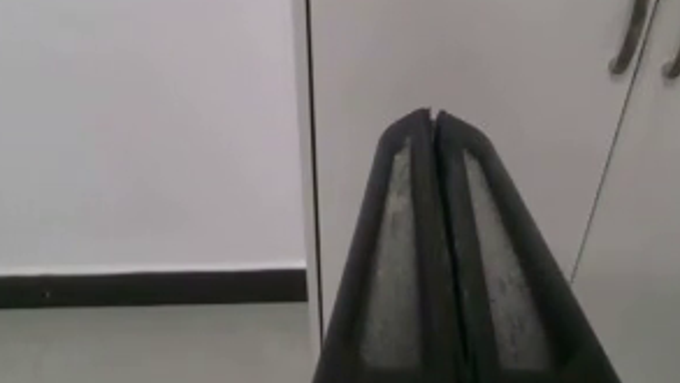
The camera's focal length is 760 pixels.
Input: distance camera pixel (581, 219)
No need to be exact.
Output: roughly 76 centimetres
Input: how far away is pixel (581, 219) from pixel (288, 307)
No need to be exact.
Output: roughly 66 centimetres
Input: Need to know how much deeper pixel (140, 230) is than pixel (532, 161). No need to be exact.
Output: roughly 50 centimetres
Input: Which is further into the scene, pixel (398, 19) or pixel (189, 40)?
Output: pixel (189, 40)
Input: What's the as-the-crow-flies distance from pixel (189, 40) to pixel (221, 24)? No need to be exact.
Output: roughly 5 centimetres
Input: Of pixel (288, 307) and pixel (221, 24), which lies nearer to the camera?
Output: pixel (221, 24)
